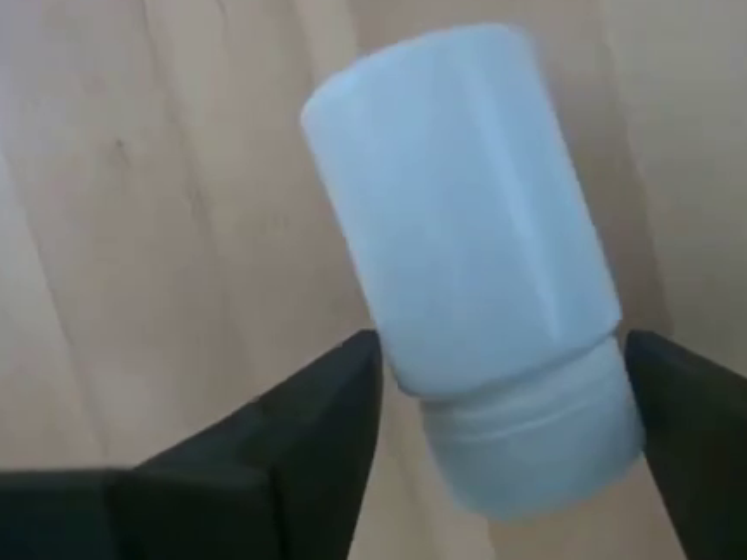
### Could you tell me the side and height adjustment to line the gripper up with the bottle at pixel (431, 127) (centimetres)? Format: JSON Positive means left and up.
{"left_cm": 1.4, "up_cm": 4.6}

